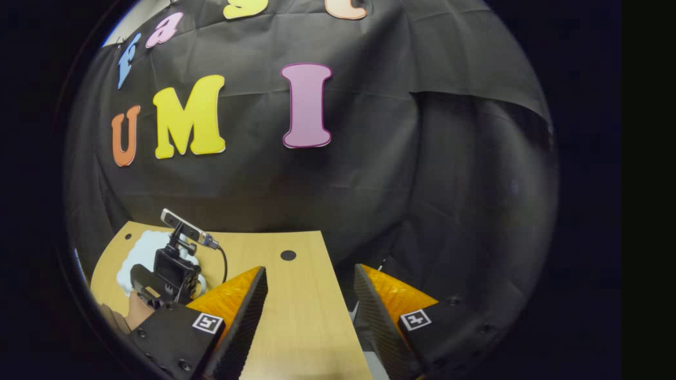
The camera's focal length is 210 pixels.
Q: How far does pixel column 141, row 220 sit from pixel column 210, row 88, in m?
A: 0.750
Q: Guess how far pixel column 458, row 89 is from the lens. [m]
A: 0.577
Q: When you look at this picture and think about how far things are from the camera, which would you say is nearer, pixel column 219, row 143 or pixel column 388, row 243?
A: pixel column 219, row 143
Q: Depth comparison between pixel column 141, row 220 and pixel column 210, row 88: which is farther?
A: pixel column 141, row 220
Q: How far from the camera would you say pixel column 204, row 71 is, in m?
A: 0.527
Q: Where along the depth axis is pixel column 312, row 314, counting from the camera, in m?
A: 0.493
